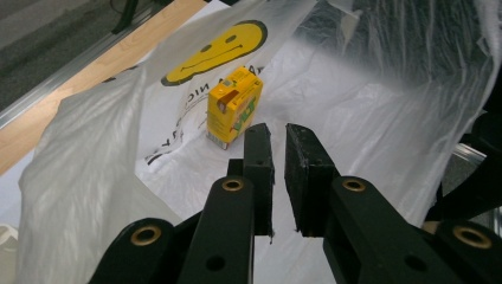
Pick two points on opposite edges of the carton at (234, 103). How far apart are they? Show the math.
True span ~ 10.4 cm
Edge pixels: (207, 129), (260, 79)
Span in pixels = sqrt((260 - 207)**2 + (129 - 79)**2) = 73 px
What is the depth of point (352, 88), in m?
0.490
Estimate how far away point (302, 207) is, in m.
0.082
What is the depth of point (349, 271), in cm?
6.5
